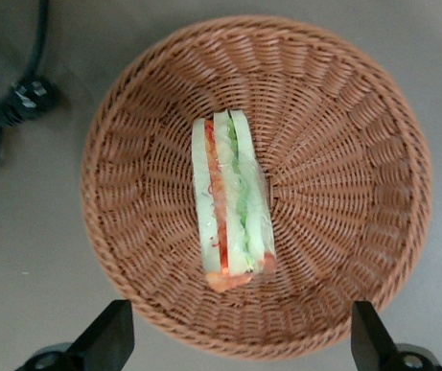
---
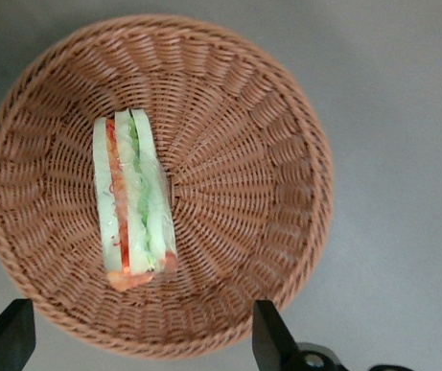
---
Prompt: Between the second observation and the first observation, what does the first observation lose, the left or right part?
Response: right

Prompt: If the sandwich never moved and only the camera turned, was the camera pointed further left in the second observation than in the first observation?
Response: no

